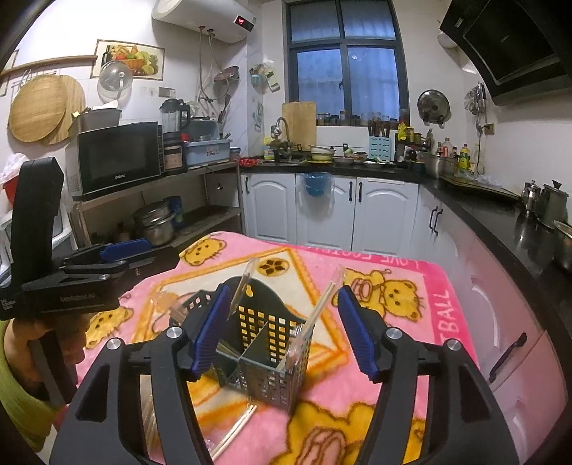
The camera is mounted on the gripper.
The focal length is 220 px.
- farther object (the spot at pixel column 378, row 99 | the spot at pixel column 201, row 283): the spot at pixel column 378, row 99
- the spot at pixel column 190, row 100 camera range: 1.4 m
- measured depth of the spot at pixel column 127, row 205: 1.1 m
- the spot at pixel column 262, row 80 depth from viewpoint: 1.7 m
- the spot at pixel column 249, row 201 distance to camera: 1.7 m
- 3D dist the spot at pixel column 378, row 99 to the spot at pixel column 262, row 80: 1.1 m
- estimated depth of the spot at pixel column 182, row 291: 0.5 m
